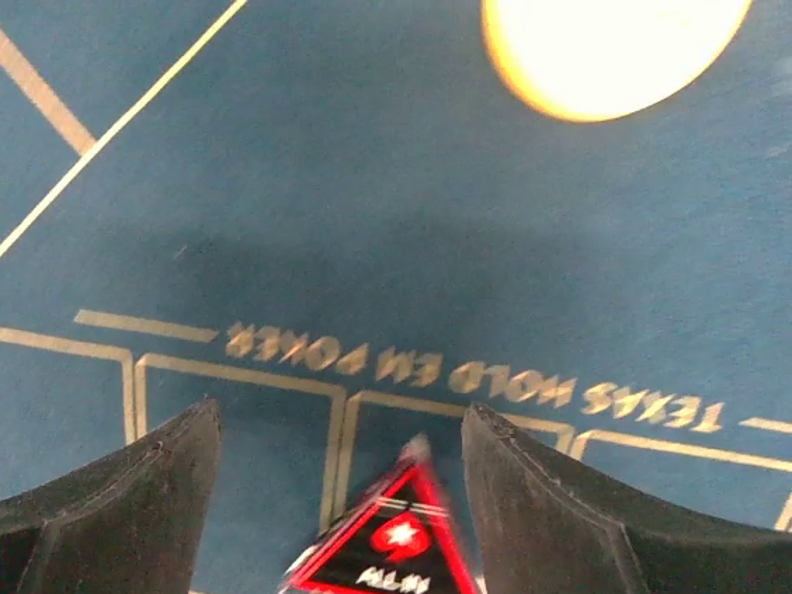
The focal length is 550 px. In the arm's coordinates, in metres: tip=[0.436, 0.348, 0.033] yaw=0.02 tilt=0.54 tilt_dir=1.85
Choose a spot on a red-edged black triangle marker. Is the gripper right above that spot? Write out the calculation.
Red-edged black triangle marker: at (388, 555)
Spot straight below the gripper: (341, 404)
Gap right in the picture ~ 0.015 m
Gap up in the picture ~ -0.046 m
Picture right, in the arm's axes = (cos(yaw), sin(yaw)) = (cos(0.02), sin(0.02)) = (1.000, 0.020)
Picture up, in the arm's axes = (-sin(yaw), cos(yaw)) = (-0.020, 1.000)
Move = gap right * picture right + gap up * picture up = 0.015 * (1.000, 0.020) + (-0.046) * (-0.020, 1.000) = (0.016, -0.046) m
Target = tip + move = (0.436, 0.348) + (0.016, -0.046) = (0.452, 0.302) m
Distance to move = sqrt(0.016**2 + (-0.046)**2) = 0.049 m
Lined up (within 0.02 m)? 0.049 >= 0.02, so no
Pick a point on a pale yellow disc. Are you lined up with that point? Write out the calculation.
Pale yellow disc: at (610, 49)
Spot straight below the gripper: (341, 404)
Gap right in the picture ~ 0.057 m
Gap up in the picture ~ 0.088 m
Picture right, in the arm's axes = (cos(yaw), sin(yaw)) = (cos(0.02), sin(0.02)) = (1.000, 0.020)
Picture up, in the arm's axes = (-sin(yaw), cos(yaw)) = (-0.020, 1.000)
Move = gap right * picture right + gap up * picture up = 0.057 * (1.000, 0.020) + 0.088 * (-0.020, 1.000) = (0.055, 0.089) m
Target = tip + move = (0.436, 0.348) + (0.055, 0.089) = (0.491, 0.437) m
Distance to move = sqrt(0.055**2 + 0.089**2) = 0.105 m
Lined up (within 0.02 m)? 0.105 >= 0.02, so no
